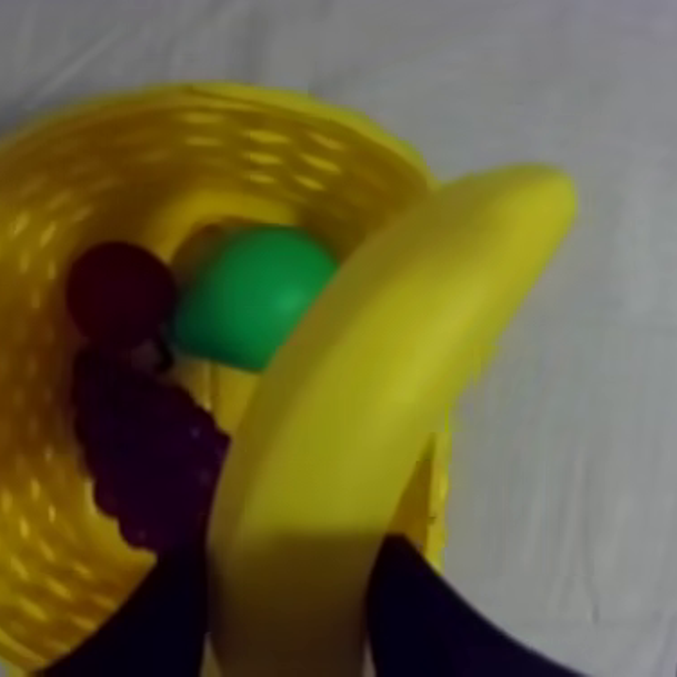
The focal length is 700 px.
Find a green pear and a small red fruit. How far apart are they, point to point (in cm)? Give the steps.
Green pear: pixel (260, 296), depth ≈ 28.8 cm
Small red fruit: pixel (119, 288), depth ≈ 30.0 cm
Difference across the image ≈ 6.2 cm
Depth difference = 30.0 − 28.8 = 1.2 cm
Distance = √(difference across the image² + depth difference²) = √(6.2² + 1.2²) = 6.3 cm
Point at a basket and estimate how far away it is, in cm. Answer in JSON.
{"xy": [9, 270], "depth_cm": 28.0}
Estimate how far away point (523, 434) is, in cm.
35.4
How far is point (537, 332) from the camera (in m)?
0.353
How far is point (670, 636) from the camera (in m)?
0.351
